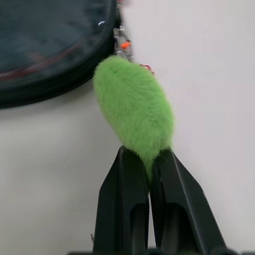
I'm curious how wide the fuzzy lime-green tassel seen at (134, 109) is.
Around 26 mm.
